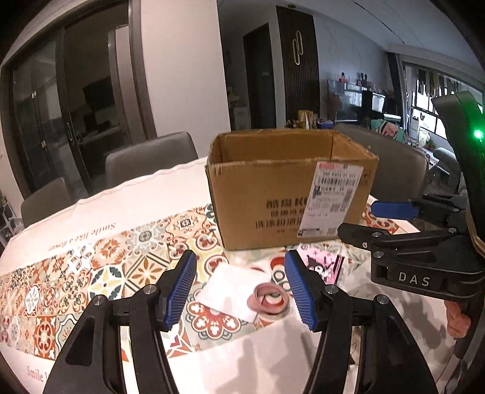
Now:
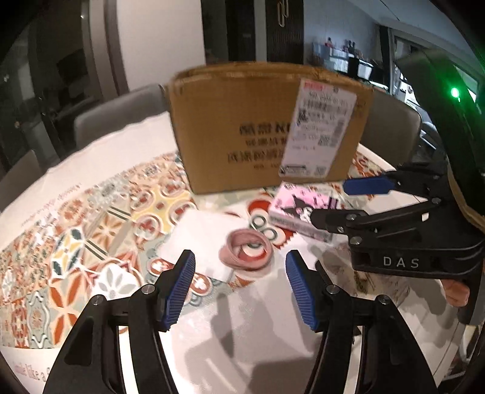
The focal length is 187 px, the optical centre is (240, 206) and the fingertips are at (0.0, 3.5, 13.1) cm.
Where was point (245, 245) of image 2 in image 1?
[267, 295]
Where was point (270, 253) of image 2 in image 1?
[287, 301]
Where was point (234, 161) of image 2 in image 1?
[261, 227]
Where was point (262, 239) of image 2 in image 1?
[281, 291]
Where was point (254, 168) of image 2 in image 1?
[276, 231]
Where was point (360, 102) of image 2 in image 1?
[366, 171]
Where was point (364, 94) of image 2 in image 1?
[370, 164]
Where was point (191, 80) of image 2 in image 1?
[228, 165]
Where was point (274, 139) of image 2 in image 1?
[294, 210]
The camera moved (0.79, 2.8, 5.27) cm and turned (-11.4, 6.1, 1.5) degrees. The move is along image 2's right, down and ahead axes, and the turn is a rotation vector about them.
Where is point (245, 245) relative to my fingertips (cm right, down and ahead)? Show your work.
Same point in image 1: (267, 295)
Lens distortion: small
With the camera's turn undone = (267, 295) rotated by (11.4, -6.1, -1.5) degrees = (247, 252)
Shift in y = 252 - 245 = 7 px, too small to triangulate
Depth: about 19.3 cm
Right of the camera = (x - centre x) * depth / focal length = (245 - 240) * 19.3 / 187 = 0.5 cm
Down from the camera = (y - centre y) * depth / focal length = (245 - 206) * 19.3 / 187 = 4.0 cm
Offset = (right, down, depth) - fingertips = (0.5, 4.0, 19.3) - (0.0, 3.5, 13.1) = (0.5, 0.5, 6.2) cm
Would the fingertips close on that exact spot? no
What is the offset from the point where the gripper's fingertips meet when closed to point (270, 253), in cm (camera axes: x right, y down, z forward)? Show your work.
Same point in image 1: (287, 301)
Lens distortion: too large to triangulate
Depth: about 17.1 cm
Right of the camera: about 2.9 cm
Down from the camera: about 4.4 cm
Offset = (right, down, depth) - fingertips = (2.9, 4.4, 17.1) - (0.0, 3.5, 13.1) = (2.9, 0.9, 4.0) cm
Would the fingertips close on that exact spot? no
